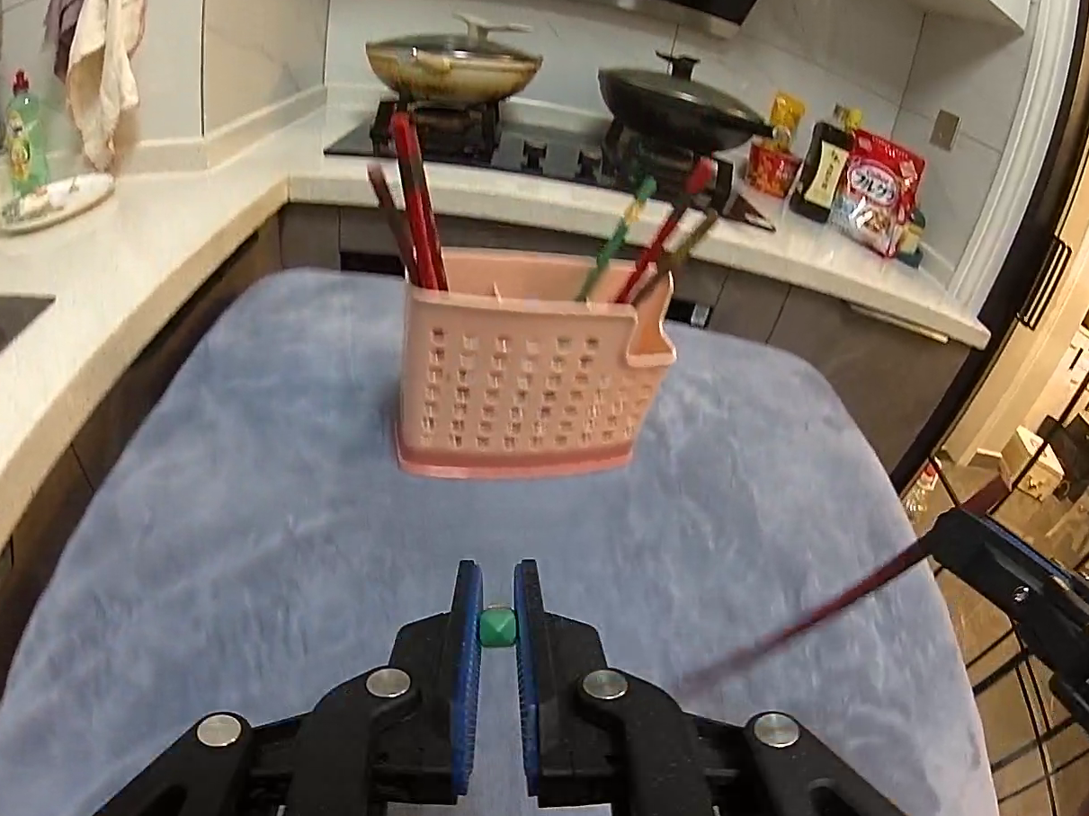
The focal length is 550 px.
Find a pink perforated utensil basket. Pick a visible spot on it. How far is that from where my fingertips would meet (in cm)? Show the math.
Where the fingertips would meet: pixel (496, 576), depth ~ 13.1 cm
Pink perforated utensil basket: pixel (518, 381), depth ~ 34.8 cm
Forward = object depth - fingertip depth = 34.8 - 13.1 = 21.7 cm
Right of the fingertips ~ 1.3 cm
Down from the fingertips ~ -6.6 cm
Distance = sqrt(forward**2 + right**2 + down**2) = sqrt(21.7**2 + 1.3**2 + (-6.6)**2) = 22.7 cm
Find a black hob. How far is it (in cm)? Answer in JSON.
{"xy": [473, 137], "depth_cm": 90.0}
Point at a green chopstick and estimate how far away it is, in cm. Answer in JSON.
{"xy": [647, 186], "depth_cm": 34.4}
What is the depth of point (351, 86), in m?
1.094
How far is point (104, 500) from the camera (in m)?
0.321
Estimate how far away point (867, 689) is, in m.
0.301
